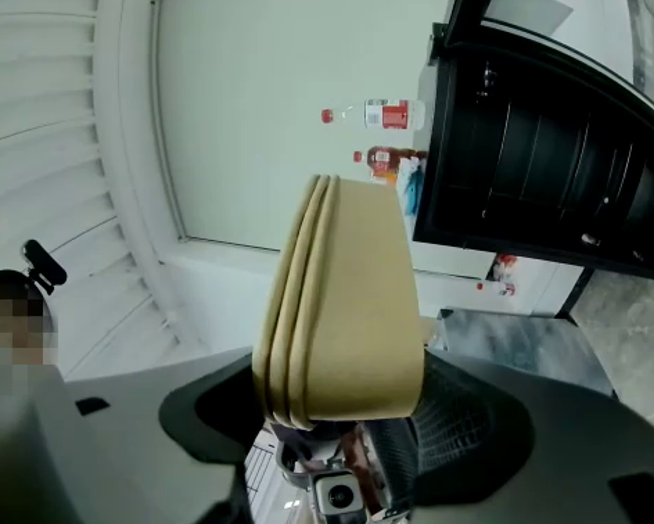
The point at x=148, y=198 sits 117 centimetres from the camera.
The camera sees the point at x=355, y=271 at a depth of 9 centimetres.
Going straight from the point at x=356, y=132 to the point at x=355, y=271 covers 90 centimetres.
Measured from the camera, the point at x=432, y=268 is 103 centimetres away.
